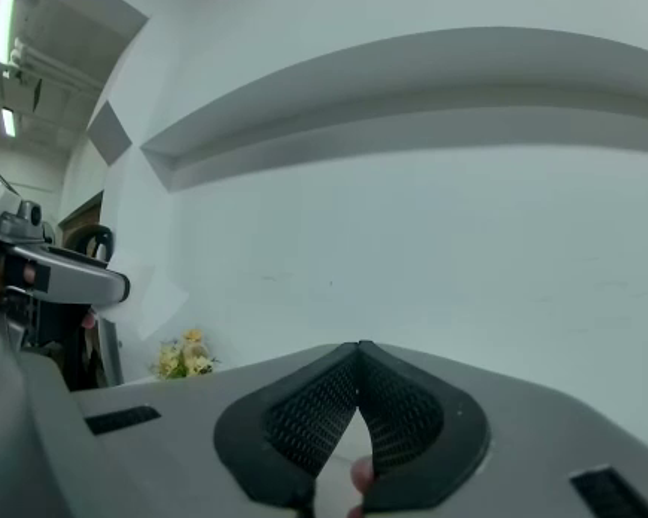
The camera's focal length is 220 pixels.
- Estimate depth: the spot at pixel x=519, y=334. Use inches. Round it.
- Looks like 12in.
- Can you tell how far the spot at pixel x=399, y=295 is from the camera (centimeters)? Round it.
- 42cm or so.
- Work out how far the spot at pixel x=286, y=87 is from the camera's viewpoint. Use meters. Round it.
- It's about 0.42m away.
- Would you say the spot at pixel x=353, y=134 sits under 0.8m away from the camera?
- yes
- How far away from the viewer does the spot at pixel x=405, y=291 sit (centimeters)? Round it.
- The camera is 42cm from the spot at pixel x=405, y=291.
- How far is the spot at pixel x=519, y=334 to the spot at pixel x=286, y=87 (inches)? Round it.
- About 28in, straight-line.
